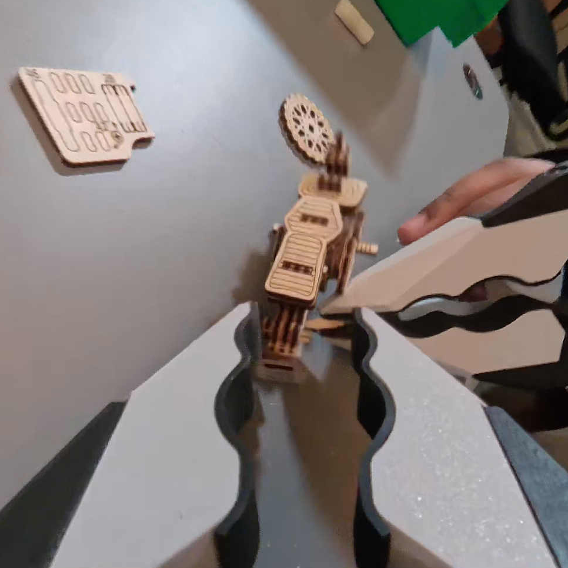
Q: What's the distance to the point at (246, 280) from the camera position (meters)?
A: 0.177
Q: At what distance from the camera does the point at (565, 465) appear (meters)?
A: 0.246
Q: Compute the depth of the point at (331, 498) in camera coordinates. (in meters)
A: 0.163
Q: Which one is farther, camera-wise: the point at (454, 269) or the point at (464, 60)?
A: point at (464, 60)
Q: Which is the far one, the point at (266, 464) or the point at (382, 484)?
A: point at (266, 464)
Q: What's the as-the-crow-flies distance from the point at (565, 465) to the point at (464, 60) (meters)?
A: 0.366
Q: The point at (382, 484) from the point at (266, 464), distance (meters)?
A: 0.087
